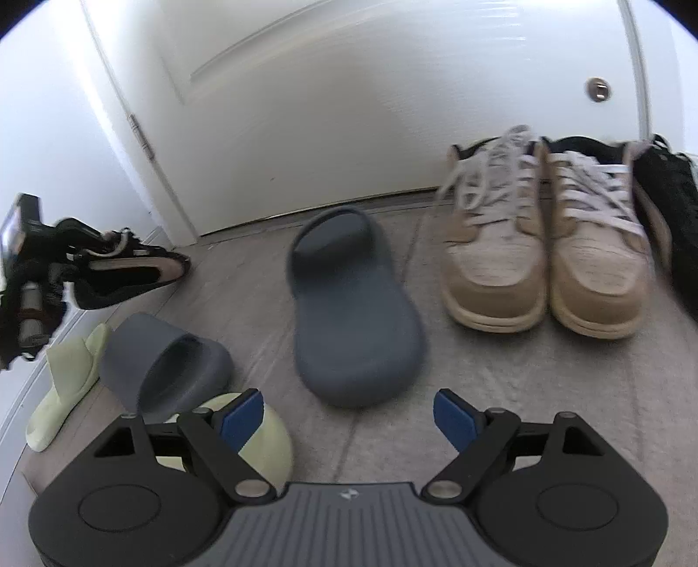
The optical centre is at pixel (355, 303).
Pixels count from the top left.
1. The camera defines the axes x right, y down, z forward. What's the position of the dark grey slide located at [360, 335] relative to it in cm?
(0.5, 1.5, 23.2)
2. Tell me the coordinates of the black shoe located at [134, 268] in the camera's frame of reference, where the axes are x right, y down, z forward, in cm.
(-28.7, -6.0, 35.5)
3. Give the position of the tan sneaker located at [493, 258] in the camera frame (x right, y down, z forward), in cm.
(10.2, -4.1, 21.9)
